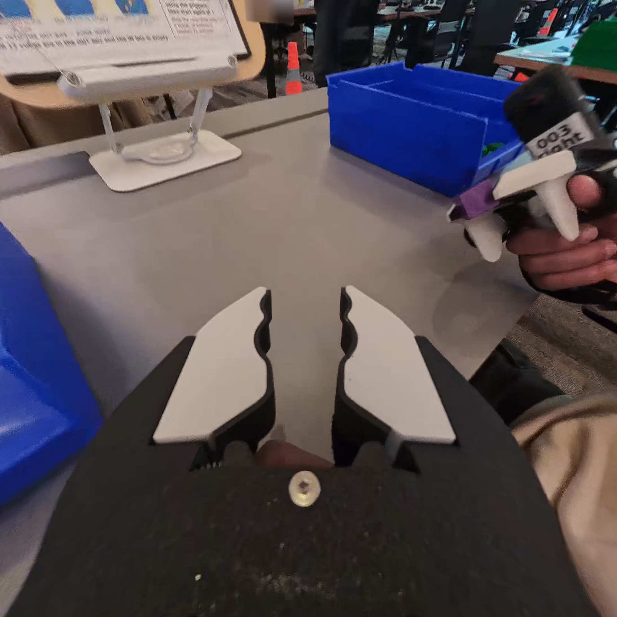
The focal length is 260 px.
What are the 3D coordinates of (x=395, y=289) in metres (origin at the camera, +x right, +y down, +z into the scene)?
(0.092, -0.020, 0.273)

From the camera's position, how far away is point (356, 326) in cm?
9.8

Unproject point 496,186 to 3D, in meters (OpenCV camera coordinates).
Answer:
(0.125, -0.081, 0.171)

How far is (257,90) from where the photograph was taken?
132.80 inches

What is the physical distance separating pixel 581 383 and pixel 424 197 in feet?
3.696

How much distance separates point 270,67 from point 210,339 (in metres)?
3.298

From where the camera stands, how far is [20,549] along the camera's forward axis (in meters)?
0.146

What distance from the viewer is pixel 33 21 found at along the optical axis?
0.260 metres

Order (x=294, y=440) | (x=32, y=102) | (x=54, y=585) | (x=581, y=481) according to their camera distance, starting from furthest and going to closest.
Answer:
(x=32, y=102) → (x=581, y=481) → (x=294, y=440) → (x=54, y=585)

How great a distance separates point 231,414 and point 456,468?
5.3 cm

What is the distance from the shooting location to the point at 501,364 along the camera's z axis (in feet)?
1.220

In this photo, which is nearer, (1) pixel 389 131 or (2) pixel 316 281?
(2) pixel 316 281

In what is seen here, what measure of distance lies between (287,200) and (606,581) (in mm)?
460

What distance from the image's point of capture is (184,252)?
12.04 inches

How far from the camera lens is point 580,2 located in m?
3.926

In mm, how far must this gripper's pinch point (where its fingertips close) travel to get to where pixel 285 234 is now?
206

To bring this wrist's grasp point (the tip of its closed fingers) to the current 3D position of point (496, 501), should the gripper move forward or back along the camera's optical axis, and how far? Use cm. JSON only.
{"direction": "back", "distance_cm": 9.3}

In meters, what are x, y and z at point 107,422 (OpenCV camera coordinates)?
(-0.050, 0.029, 0.065)

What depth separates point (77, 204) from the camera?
0.368 meters

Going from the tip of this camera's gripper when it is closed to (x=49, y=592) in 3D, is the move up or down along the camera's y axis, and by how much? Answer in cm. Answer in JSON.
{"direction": "down", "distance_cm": 5.4}

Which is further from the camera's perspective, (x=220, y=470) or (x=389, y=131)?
(x=389, y=131)

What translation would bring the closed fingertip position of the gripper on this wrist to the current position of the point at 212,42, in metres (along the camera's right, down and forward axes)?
(-0.128, -0.347, 0.204)

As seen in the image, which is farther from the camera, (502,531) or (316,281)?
(316,281)

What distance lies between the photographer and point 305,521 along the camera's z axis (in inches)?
1.76

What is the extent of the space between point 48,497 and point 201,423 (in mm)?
188

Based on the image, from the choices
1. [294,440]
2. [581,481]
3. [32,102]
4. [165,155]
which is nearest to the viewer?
[294,440]

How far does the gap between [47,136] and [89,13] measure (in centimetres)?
139.4
